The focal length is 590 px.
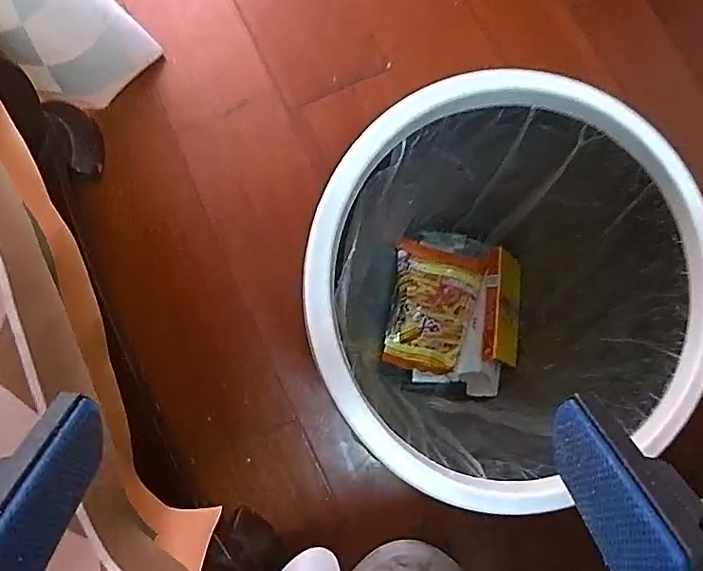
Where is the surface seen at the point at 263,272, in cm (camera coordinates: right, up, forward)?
(-8.6, 1.2, 56.8)

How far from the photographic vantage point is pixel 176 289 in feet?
1.845

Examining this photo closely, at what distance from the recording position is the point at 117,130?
22.76 inches

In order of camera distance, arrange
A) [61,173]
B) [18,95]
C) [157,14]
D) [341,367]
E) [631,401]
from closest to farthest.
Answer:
[341,367]
[631,401]
[18,95]
[61,173]
[157,14]

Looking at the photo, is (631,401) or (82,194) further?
(82,194)

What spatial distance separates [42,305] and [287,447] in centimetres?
33.5

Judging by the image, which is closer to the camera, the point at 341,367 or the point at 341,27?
the point at 341,367

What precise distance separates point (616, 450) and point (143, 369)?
52.8 cm

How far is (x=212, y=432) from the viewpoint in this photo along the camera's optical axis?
1.796 feet

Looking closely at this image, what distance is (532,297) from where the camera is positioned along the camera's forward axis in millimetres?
524

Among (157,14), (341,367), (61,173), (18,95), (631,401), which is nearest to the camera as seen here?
(341,367)

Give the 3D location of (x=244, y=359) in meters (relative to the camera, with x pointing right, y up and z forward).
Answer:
(-0.103, -0.073, 0.557)

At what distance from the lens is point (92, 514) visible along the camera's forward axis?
23.5 centimetres

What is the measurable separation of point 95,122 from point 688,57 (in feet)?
2.395

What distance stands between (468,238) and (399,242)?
78 mm

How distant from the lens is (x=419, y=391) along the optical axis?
0.524 metres

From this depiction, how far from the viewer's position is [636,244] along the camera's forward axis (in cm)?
36.8

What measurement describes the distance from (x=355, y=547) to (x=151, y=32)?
59.9 cm

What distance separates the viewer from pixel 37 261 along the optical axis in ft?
0.893

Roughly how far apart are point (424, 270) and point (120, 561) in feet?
1.173

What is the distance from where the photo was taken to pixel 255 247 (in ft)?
1.872

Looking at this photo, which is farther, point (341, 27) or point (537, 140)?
point (341, 27)

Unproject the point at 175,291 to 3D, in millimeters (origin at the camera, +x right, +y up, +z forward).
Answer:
(-174, -8, 562)
